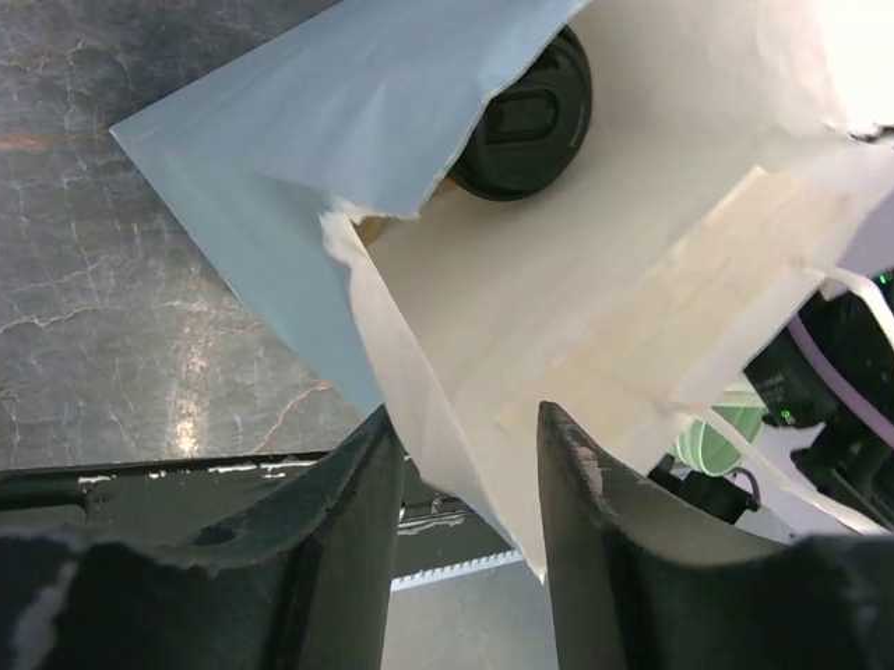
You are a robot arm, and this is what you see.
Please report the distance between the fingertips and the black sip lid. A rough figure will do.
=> 170 mm
